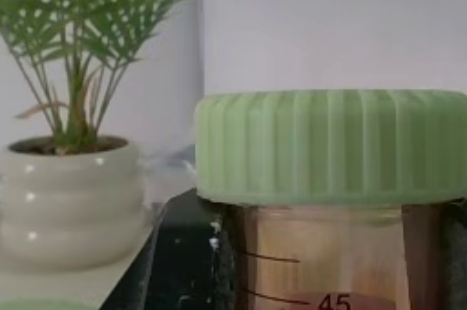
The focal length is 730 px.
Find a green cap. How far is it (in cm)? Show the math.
Position in the image: (311, 144)
Edges: (334, 92), (334, 203)
Size in pixels = 203 - 92 = 111 px
Actual size ~ 1.1 cm
Distance from the camera = focal length * actual size / size in pixels = 730 * 1.1 / 111 = 7.2 cm
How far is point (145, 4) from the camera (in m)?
0.48
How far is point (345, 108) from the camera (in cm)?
7.3
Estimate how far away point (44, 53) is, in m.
0.47
